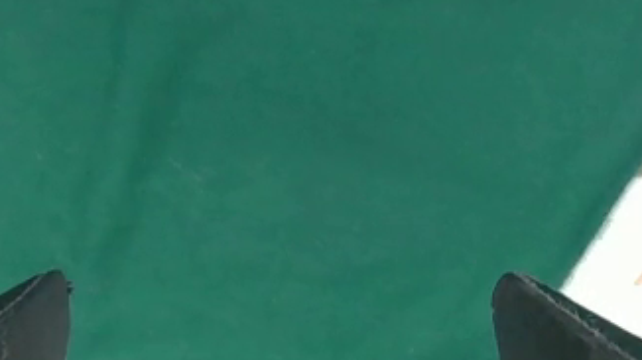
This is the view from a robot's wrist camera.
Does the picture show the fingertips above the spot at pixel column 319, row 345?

Yes

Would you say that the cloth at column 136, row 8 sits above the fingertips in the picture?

Yes

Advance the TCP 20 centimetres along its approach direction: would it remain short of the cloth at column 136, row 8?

No

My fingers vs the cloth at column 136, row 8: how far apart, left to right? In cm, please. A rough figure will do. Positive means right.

-5

